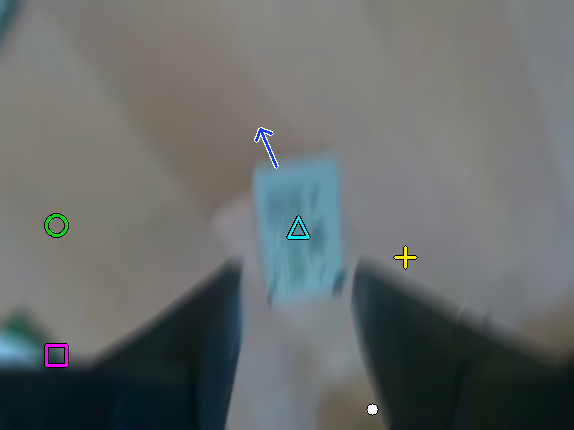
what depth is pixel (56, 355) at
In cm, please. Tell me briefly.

18.5cm or so.

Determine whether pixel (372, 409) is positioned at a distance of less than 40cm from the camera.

yes

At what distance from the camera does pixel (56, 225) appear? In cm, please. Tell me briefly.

16.8cm or so.

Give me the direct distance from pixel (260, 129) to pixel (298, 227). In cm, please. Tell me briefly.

About 4.9cm.

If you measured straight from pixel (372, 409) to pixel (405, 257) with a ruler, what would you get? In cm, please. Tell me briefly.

Roughly 9.2cm in a straight line.

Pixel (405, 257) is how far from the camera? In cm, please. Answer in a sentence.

I'd estimate 20.0cm.

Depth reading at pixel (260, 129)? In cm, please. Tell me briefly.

Maybe 17.1cm.

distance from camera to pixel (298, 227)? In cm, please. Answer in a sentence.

Its depth is about 18.6cm.

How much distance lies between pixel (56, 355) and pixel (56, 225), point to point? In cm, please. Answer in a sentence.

My estimate is 6.8cm.

